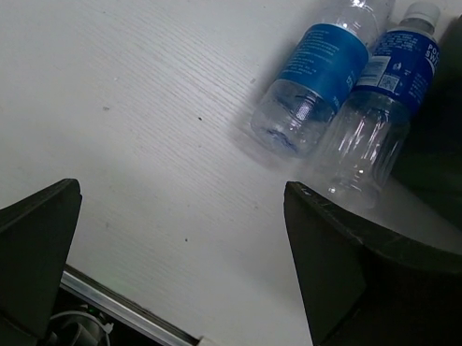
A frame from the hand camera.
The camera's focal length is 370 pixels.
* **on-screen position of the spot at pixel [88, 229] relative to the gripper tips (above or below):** below
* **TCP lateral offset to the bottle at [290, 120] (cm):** right: 8
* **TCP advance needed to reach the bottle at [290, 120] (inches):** 5
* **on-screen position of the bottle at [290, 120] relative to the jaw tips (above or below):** above
